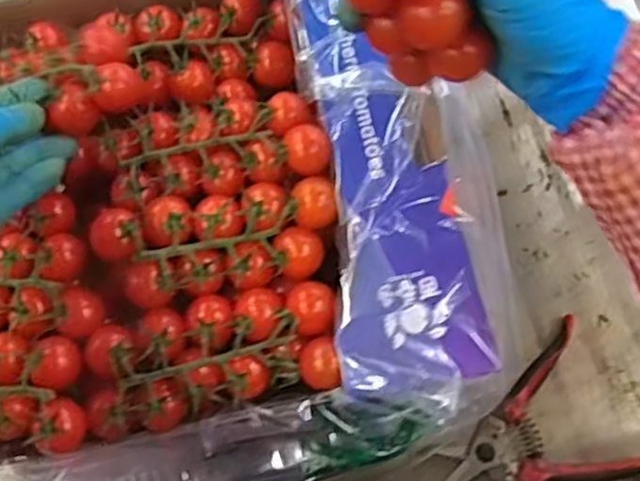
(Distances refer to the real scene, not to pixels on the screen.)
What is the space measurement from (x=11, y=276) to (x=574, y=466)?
1.378ft

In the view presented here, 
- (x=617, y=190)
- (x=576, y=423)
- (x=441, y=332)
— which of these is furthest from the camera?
(x=576, y=423)

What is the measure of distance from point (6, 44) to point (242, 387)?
27.2 cm

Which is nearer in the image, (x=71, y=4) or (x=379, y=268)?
(x=379, y=268)

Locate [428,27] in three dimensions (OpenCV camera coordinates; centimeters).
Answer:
(4.5, -8.9, 29.1)

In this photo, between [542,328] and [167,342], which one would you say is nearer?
[167,342]

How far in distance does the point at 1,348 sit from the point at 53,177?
0.096m

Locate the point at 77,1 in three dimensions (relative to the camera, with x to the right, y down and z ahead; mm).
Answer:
(-162, -159, 460)

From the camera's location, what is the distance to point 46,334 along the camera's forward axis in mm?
392

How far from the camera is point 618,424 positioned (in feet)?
1.859

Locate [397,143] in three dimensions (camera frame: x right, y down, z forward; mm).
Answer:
(43, -55, 397)

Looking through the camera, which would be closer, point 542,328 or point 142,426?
point 142,426

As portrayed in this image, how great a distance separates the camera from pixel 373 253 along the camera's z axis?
1.259ft

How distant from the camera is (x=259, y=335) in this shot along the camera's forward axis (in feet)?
1.259

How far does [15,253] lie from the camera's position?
394 mm

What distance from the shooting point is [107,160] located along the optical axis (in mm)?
401

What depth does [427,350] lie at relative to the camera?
37.5 cm

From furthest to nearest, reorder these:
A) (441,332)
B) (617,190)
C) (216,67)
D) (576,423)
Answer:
(576,423) > (216,67) > (441,332) > (617,190)

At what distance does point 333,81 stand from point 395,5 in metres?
0.125

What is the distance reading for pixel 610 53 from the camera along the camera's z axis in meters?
0.284

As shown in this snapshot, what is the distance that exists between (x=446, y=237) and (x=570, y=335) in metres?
0.244

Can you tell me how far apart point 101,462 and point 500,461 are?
11.37 inches

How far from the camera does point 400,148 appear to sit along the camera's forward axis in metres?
0.395
